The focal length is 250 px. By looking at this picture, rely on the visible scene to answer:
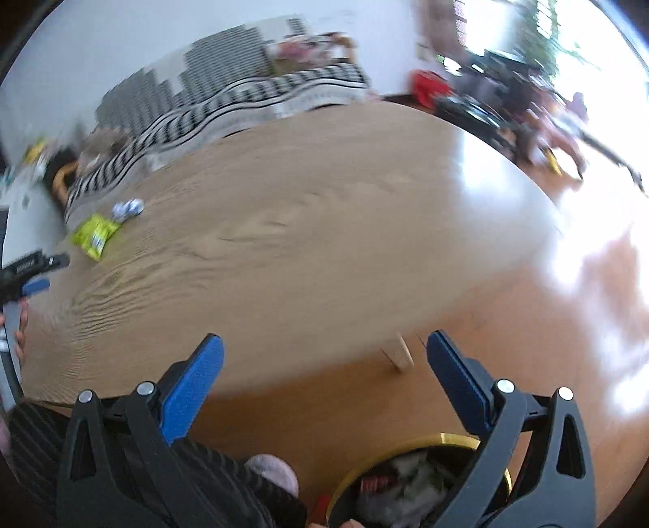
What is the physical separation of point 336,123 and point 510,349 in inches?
17.10

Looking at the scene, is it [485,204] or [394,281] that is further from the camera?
[485,204]

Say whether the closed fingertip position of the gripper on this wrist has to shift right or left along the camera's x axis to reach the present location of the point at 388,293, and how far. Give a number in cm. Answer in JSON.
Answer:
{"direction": "right", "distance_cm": 4.2}

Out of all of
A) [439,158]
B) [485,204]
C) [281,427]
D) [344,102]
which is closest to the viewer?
[281,427]

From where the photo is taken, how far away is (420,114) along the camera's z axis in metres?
0.396

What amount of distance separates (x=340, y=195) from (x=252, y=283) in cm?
12.5

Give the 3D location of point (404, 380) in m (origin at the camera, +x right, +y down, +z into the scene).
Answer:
(0.045, 0.065, 0.128)

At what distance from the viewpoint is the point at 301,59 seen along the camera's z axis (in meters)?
0.921

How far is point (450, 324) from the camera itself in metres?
0.143

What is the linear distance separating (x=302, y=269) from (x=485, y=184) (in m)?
0.222

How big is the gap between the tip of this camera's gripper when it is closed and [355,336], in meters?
0.029

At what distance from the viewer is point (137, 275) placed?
230 mm

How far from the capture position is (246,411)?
129 mm

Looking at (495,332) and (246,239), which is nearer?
(495,332)

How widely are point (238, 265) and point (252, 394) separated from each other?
11.3 centimetres

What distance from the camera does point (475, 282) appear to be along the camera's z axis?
158 millimetres

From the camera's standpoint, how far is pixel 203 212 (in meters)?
0.281

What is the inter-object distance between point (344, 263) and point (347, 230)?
0.120 ft

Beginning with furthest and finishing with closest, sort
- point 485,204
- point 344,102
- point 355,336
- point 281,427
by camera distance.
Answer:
point 344,102
point 485,204
point 355,336
point 281,427

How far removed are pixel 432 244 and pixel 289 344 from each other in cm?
13.1

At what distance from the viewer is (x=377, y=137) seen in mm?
335

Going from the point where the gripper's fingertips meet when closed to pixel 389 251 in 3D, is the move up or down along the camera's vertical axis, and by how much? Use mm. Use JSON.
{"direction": "up", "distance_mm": 48}

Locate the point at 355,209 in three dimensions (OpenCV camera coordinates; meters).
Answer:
(0.028, -0.053, 0.229)

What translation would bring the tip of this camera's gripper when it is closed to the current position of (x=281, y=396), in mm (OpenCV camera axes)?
(-27, 41, 4)

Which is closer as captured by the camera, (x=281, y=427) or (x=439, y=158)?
(x=281, y=427)

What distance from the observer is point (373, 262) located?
0.609 ft

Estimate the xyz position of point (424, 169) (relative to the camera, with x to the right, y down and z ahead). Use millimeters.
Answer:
(114, -112, 258)
